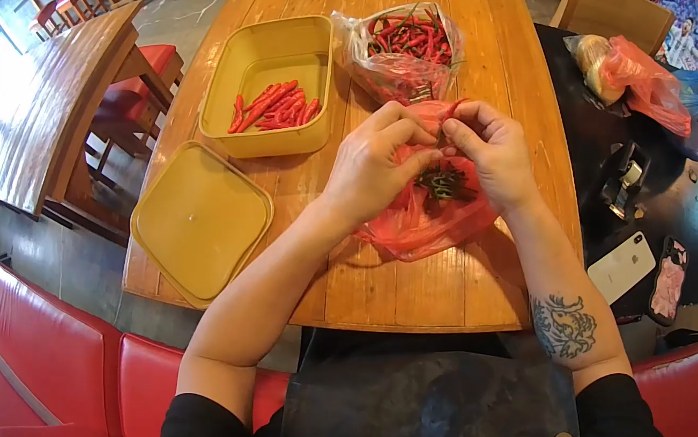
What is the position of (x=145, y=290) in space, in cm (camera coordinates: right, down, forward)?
(-27.3, 9.6, 37.2)

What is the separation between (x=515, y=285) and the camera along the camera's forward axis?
0.325m

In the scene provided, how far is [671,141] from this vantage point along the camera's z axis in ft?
1.327

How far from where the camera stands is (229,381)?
10.47 inches

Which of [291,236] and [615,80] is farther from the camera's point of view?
[615,80]

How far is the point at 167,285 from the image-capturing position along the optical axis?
14.63 inches

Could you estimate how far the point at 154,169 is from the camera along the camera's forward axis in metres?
0.423

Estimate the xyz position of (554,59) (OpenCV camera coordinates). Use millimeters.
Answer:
(402, -321, 516)

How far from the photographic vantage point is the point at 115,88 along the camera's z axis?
90.1 centimetres

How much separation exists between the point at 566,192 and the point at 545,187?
1.20 inches

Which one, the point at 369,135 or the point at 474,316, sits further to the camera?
the point at 474,316

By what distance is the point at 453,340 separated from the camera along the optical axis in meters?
0.526

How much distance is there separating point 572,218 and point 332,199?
0.946 ft

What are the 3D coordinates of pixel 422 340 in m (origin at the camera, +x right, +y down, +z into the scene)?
(0.118, 0.207, 0.524)

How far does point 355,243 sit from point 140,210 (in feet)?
1.020

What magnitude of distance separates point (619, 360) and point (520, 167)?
0.771 ft

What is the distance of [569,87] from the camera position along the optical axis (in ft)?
1.667

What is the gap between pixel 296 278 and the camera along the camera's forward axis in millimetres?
293

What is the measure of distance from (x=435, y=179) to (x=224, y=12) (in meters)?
0.535

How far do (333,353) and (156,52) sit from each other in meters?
1.126

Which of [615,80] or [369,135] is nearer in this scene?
[369,135]
